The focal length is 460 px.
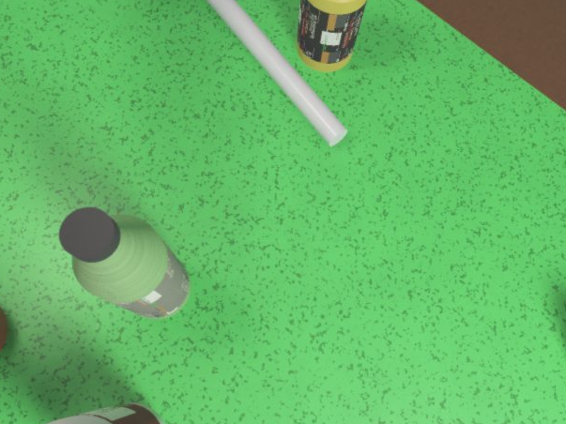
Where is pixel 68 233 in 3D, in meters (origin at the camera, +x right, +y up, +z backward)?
(-0.121, -0.012, -0.266)

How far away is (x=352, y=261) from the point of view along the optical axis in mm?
463

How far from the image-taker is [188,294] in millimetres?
436

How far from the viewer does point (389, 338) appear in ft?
1.440

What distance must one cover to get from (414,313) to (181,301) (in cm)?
22.5

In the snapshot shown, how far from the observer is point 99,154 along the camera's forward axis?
48.9 centimetres

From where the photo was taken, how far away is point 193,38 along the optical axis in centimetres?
54.0

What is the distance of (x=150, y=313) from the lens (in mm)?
395

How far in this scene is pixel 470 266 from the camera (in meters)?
0.465

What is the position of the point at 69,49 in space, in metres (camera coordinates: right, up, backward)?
(-0.233, 0.178, -0.529)

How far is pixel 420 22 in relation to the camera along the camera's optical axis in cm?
56.2

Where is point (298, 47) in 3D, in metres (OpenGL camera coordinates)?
(0.019, 0.185, -0.528)

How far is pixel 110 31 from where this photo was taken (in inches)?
21.20
